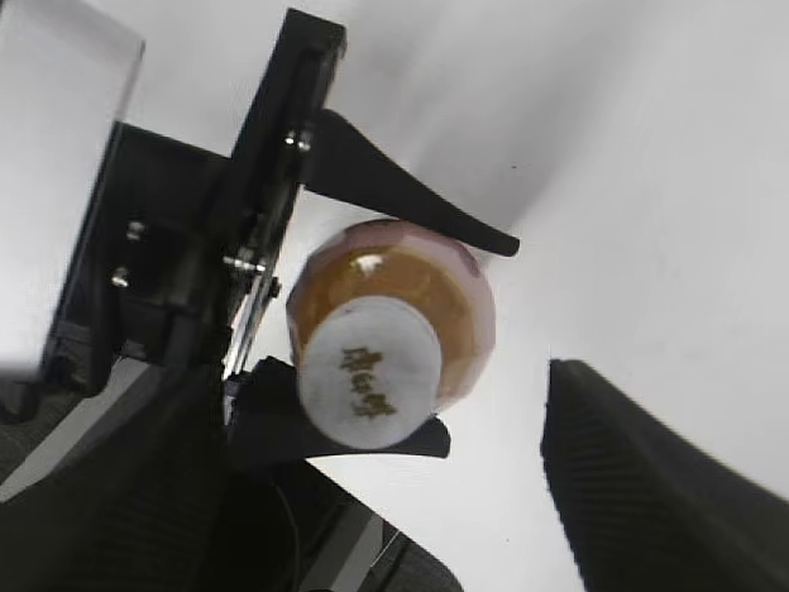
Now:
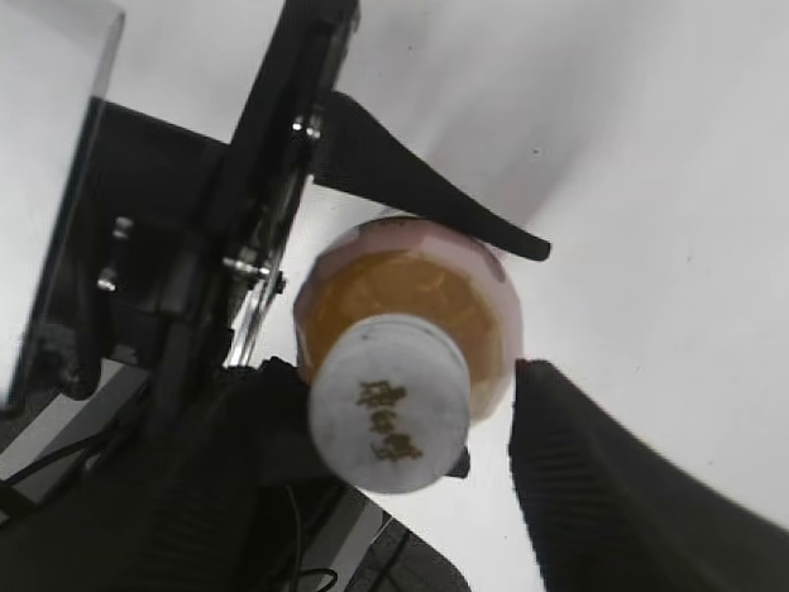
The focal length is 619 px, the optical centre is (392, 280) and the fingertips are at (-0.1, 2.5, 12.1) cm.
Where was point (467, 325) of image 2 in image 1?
[441, 309]
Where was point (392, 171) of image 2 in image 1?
[375, 178]
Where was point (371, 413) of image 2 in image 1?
[351, 375]
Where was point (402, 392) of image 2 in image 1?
[379, 357]
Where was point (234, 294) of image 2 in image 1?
[233, 294]
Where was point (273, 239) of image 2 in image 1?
[269, 244]
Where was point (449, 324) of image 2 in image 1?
[424, 307]
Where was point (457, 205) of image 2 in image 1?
[434, 208]
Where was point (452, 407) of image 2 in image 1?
[421, 369]
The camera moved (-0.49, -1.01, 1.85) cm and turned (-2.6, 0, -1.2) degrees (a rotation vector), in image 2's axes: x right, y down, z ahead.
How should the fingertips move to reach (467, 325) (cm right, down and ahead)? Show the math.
In image 1: (441, 309)
Lens distortion: small
With the camera's turn undone = (441, 309) rotated by (2.6, 0, 1.2) degrees = (441, 282)
Shift in y = 282 - 325 = -43 px
Pixels from centre = 282 - 280 = 2 px
Depth = (focal length · move down - pixels from centre · move ahead) / shift = (619 · (-1.01) - 2 · 1.85) / (-43) = (-625.19 - 3.7) / (-43) = -628.89 / (-43) = 14.6 cm
Right of the camera = (x - centre x) · depth / focal length = (467 - 392) · 14.6 / 619 = 1.8 cm
Down from the camera = (y - centre y) · depth / focal length = (325 - 280) · 14.6 / 619 = 1.1 cm
Offset = (right, down, depth) - fingertips = (1.8, 1.1, 14.6) - (-0.1, 2.5, 12.1) = (1.9, -1.4, 2.5) cm
Is that point where the fingertips would close? no
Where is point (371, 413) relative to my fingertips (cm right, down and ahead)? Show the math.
In image 1: (351, 375)
Lens distortion: small
With the camera's turn undone = (351, 375) rotated by (2.6, 0, 1.2) degrees = (350, 346)
Shift in y = 346 - 413 = -67 px
Pixels from centre = 346 - 280 = 66 px
Depth = (focal length · move down - pixels from centre · move ahead) / shift = (619 · (-1.01) - 66 · 1.85) / (-67) = (-625.19 - 122.1) / (-67) = -747.29 / (-67) = 11.2 cm
Right of the camera = (x - centre x) · depth / focal length = (371 - 392) · 11.2 / 619 = -0.4 cm
Down from the camera = (y - centre y) · depth / focal length = (413 - 280) · 11.2 / 619 = 2.4 cm
Offset = (right, down, depth) - fingertips = (-0.4, 2.4, 11.2) - (-0.1, 2.5, 12.1) = (-0.3, -0.1, -0.9) cm
Is that point where the fingertips would close? yes
